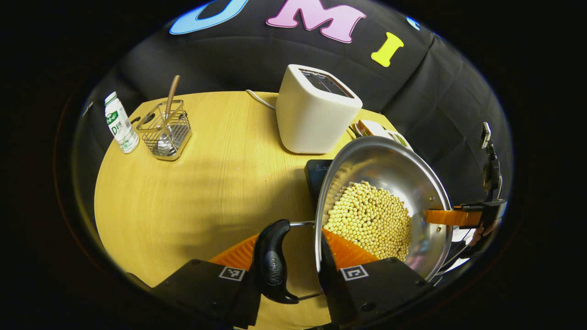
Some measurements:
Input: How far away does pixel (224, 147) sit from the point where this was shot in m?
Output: 0.288
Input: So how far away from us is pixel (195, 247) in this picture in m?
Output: 0.159
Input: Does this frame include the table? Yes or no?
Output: yes
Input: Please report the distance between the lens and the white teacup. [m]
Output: not found
